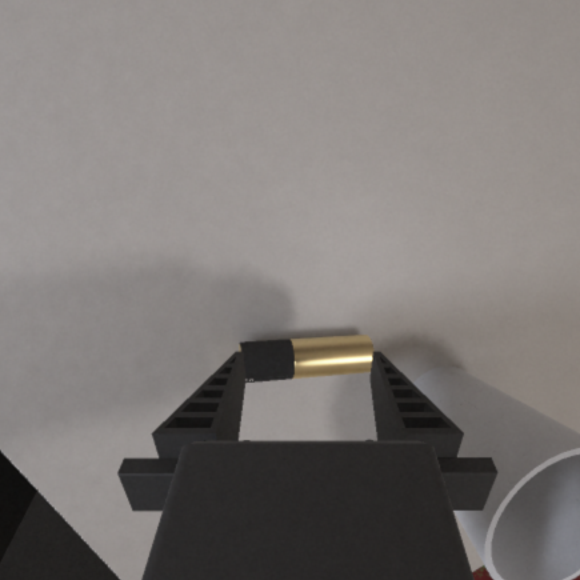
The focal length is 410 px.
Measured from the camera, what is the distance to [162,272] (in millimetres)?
201

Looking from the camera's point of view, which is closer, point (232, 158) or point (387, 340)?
point (232, 158)

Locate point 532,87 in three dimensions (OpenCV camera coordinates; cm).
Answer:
(13.0, -10.9, 21.3)

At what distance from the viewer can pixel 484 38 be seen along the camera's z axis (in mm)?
201

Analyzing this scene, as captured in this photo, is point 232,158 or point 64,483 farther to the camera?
point 64,483

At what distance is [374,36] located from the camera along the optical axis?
19.1 centimetres

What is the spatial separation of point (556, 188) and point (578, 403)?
158 millimetres

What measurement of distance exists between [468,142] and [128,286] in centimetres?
19.0

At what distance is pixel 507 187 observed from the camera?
8.90 inches

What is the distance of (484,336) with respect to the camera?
0.251m

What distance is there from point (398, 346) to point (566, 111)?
0.530 ft

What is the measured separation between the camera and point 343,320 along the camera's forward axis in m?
0.228

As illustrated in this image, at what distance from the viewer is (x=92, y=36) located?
17.0 centimetres

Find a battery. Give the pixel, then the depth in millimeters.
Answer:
[306,358], 207 millimeters

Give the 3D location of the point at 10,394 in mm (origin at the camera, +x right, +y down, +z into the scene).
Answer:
(-134, 50, 203)

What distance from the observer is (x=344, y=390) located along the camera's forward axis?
0.241 meters

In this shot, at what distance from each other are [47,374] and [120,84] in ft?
0.454

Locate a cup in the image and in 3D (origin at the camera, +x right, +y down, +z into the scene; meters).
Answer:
(551, 503), at (0.134, 0.109, 0.202)
